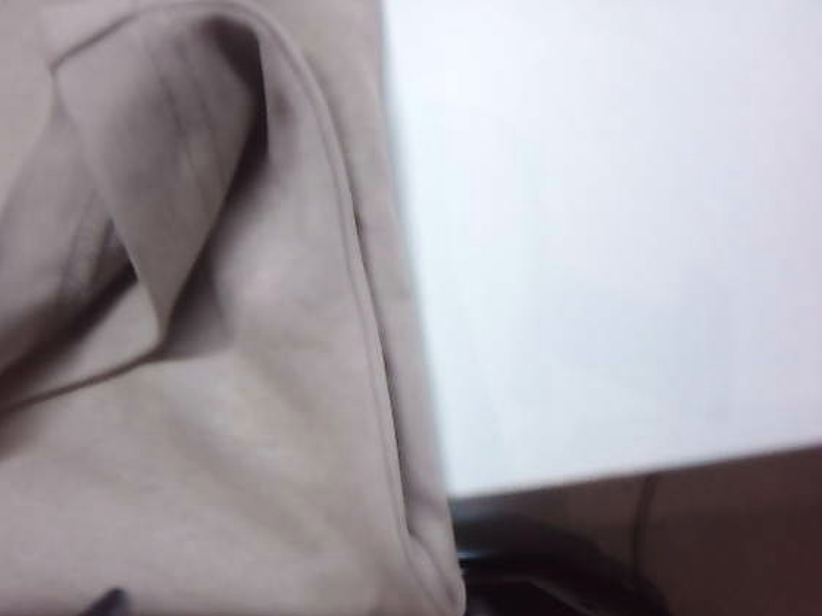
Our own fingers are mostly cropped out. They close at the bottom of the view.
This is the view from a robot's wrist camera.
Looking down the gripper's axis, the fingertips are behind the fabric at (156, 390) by 71 millimeters.
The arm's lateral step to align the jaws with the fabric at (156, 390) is 42 millimeters to the left.
